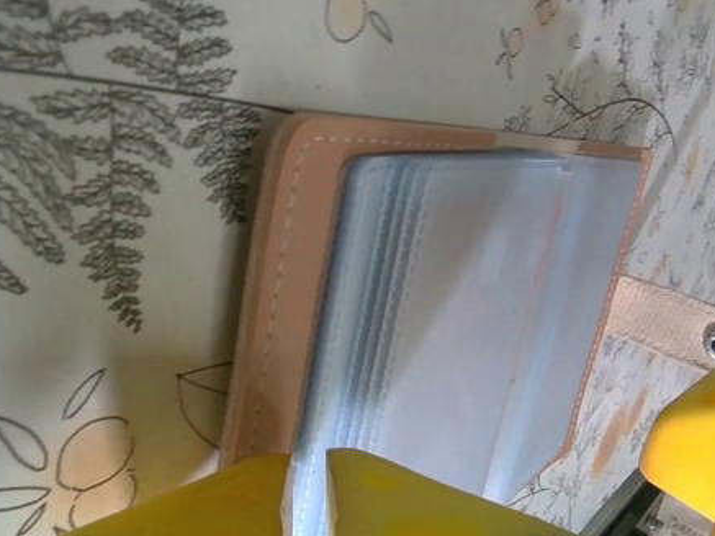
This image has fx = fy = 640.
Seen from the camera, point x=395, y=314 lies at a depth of ten centimetres.
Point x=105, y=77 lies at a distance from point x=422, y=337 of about seven centimetres.
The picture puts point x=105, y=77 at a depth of six centimetres.
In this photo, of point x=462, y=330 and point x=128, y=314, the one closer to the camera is point x=128, y=314.
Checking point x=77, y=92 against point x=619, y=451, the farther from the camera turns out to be point x=619, y=451.
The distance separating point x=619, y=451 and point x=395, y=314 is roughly thirty centimetres.
